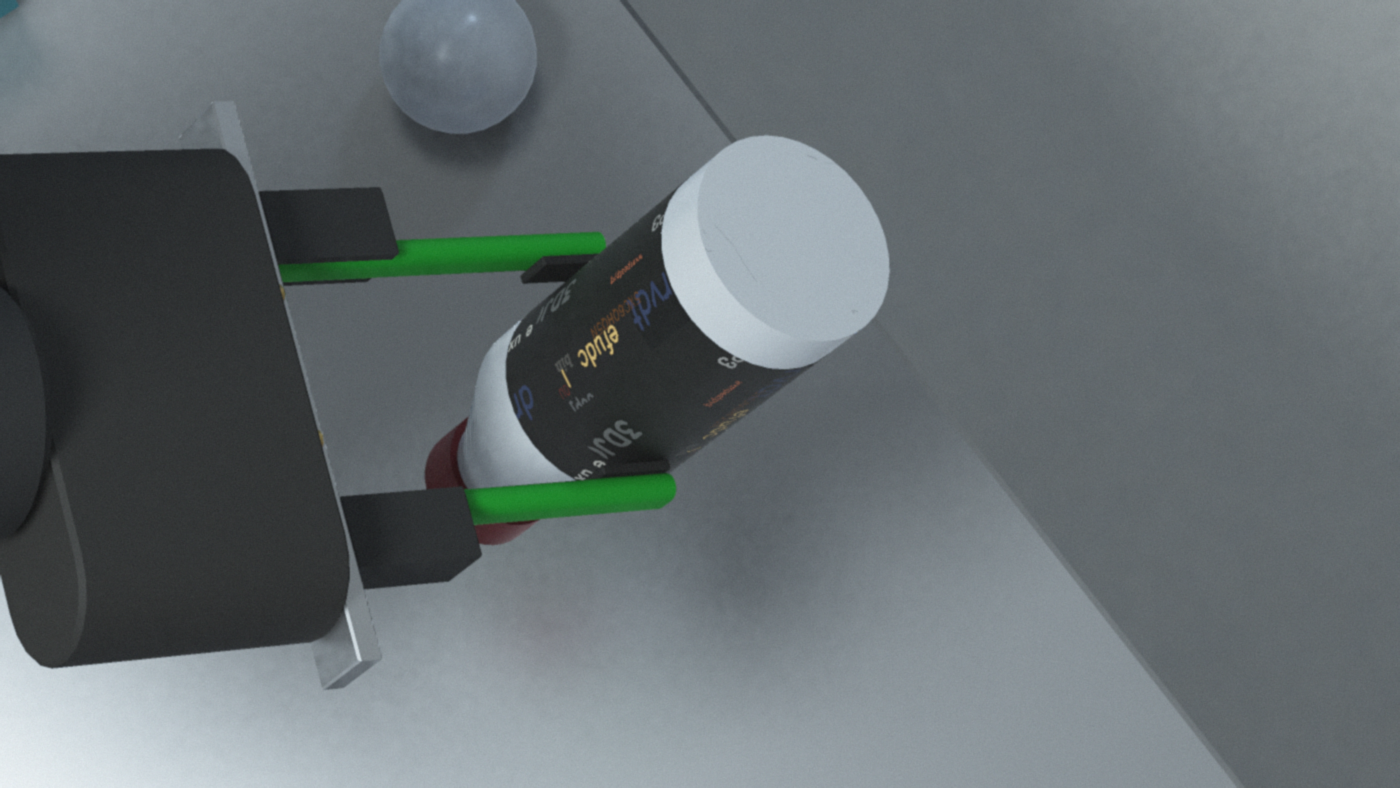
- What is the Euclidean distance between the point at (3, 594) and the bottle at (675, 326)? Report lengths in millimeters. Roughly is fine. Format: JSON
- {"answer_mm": 313}
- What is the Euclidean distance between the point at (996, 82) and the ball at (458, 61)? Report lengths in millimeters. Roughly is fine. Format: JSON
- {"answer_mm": 712}
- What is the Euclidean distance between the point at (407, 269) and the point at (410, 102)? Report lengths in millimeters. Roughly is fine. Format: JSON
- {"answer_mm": 212}
